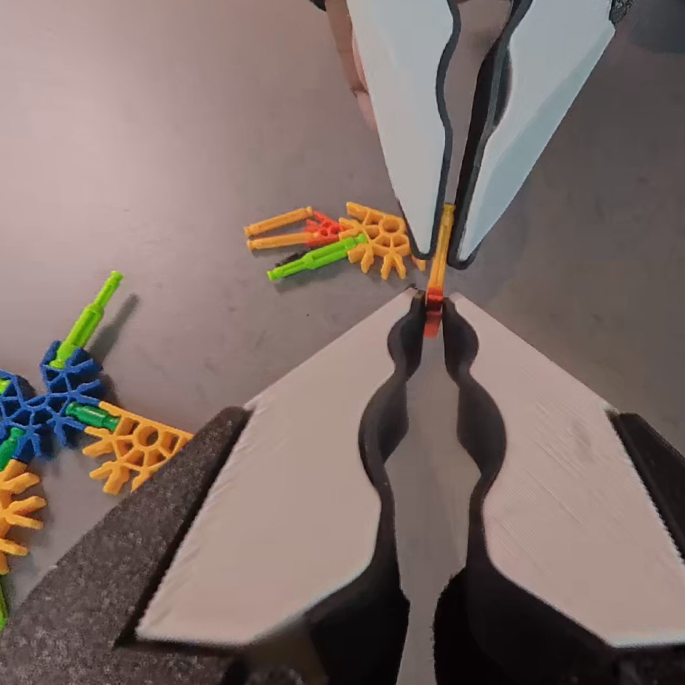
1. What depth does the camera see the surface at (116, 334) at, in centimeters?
21.6 cm
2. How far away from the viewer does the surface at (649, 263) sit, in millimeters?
208 mm
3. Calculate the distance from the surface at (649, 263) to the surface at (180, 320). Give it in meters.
0.170 m
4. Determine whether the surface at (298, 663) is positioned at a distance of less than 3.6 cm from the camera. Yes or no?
no
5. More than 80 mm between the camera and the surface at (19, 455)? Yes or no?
yes
